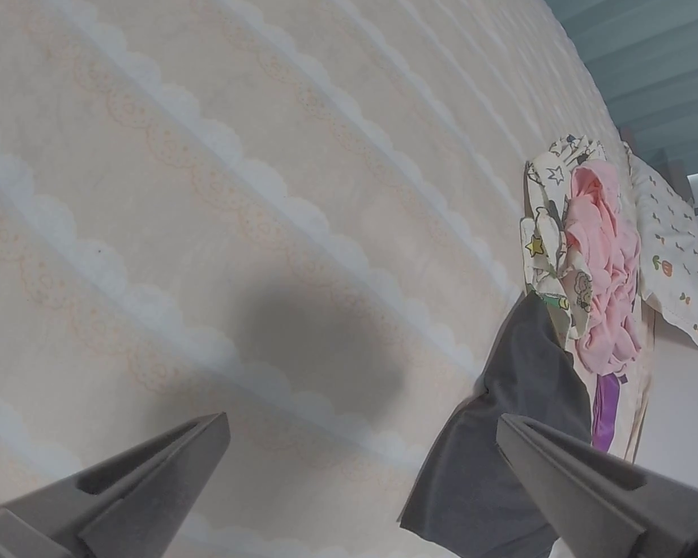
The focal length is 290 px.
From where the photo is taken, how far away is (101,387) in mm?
91

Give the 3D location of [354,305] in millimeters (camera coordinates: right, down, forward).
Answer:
(3, 14, 156)

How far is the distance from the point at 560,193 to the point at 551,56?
0.47 metres

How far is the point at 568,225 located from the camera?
0.800ft

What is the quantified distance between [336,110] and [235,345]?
14.1 centimetres

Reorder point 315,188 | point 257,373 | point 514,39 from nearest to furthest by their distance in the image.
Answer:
1. point 257,373
2. point 315,188
3. point 514,39

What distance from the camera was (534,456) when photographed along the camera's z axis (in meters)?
0.07

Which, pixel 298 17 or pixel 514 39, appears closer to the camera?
pixel 298 17

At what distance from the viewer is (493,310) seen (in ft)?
0.72

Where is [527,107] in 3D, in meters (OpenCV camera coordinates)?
(0.230, -0.223, 0.309)

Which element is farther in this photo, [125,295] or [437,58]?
[437,58]

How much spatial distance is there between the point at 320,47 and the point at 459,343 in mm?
220

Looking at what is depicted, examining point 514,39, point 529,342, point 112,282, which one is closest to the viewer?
point 112,282

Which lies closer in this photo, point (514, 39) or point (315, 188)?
point (315, 188)

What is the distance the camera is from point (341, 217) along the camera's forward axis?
0.16 metres

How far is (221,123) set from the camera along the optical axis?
0.13 m

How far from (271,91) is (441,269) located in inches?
5.88

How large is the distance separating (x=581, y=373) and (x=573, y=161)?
0.29m

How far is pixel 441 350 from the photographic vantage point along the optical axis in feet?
0.61

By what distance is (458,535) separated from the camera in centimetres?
17.4

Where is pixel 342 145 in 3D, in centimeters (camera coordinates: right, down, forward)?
(-0.4, -7.7, 16.1)

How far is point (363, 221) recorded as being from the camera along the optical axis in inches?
6.43

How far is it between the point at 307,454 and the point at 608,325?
387 millimetres
